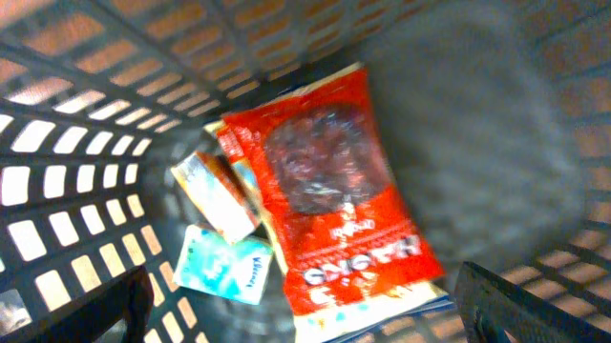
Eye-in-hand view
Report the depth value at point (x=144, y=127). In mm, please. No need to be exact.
235 millimetres.
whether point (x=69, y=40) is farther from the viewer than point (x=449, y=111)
No.
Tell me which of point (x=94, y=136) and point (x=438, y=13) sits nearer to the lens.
Point (x=94, y=136).
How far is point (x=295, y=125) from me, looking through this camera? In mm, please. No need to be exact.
226 millimetres.
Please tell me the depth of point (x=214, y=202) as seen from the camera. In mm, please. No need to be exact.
230 millimetres.
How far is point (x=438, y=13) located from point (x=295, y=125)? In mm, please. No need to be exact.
156 millimetres.
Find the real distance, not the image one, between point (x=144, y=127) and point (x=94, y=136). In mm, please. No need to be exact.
37 millimetres.
